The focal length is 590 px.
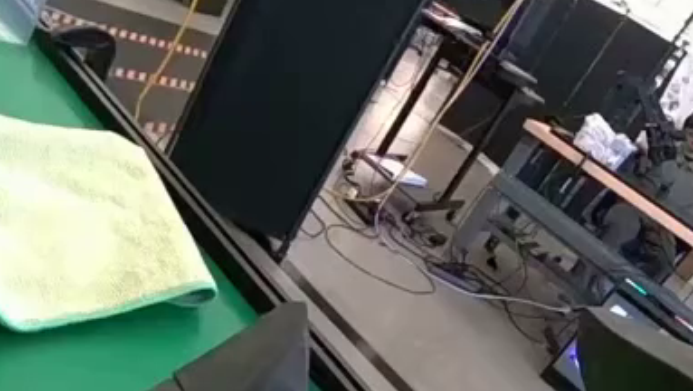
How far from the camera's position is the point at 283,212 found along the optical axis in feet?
7.629

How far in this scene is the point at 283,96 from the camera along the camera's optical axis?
2.154 meters

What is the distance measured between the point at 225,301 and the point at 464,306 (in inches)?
101.77

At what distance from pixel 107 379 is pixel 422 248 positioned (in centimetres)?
298.6

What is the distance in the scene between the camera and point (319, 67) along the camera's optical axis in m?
2.123

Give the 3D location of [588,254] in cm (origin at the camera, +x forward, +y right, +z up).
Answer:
(269.5, 116.6, -28.2)

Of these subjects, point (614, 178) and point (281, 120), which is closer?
point (281, 120)

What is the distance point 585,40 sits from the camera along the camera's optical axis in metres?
3.623

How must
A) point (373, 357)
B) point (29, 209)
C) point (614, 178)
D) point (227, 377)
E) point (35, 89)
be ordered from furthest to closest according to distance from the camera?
point (614, 178), point (373, 357), point (35, 89), point (29, 209), point (227, 377)

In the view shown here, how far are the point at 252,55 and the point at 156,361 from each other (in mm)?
1863

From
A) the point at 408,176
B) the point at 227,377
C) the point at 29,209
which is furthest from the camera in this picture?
the point at 408,176

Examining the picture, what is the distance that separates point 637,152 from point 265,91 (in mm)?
2083

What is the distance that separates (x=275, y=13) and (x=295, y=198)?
0.683 meters

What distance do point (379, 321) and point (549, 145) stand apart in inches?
52.69

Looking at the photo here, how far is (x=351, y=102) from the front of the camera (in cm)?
217.5

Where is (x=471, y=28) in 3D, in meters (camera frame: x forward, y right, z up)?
(3.187, 0.688, 0.911)

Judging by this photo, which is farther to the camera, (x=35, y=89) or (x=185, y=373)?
(x=35, y=89)

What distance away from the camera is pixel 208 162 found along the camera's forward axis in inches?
87.97

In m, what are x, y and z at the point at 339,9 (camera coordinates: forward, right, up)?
(2.053, -0.019, 0.637)

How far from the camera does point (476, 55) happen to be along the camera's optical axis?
3.105 meters

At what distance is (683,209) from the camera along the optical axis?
2.901 meters

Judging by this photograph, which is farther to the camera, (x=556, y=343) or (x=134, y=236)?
(x=556, y=343)

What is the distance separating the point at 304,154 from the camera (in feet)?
7.342
